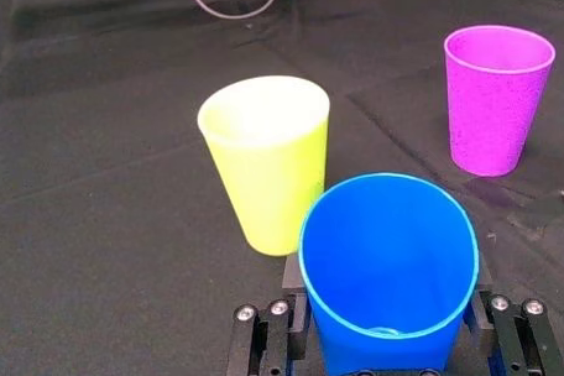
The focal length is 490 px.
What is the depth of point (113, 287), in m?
0.25
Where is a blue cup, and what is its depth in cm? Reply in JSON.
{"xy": [388, 246], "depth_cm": 18.6}
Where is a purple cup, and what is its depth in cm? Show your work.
Position in the image: (485, 51)
Opposite edges: (499, 26), (499, 175)
Size in the image = 175 - 26 = 149 px
True size ~ 9.5 cm
Distance from the camera = focal length * true size / size in the image = 490 * 9.5 / 149 = 31.2 cm
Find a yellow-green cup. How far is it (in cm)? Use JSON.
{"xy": [262, 125], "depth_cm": 26.5}
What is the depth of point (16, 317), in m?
0.24
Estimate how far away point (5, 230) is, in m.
0.29
